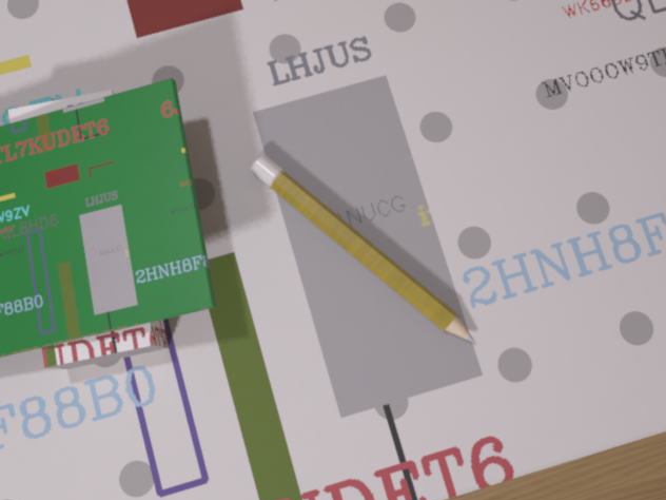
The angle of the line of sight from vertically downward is 10 deg.
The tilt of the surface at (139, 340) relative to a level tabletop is 0 deg.
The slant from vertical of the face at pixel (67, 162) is 80 deg.
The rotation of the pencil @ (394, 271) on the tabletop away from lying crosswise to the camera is 40 deg.
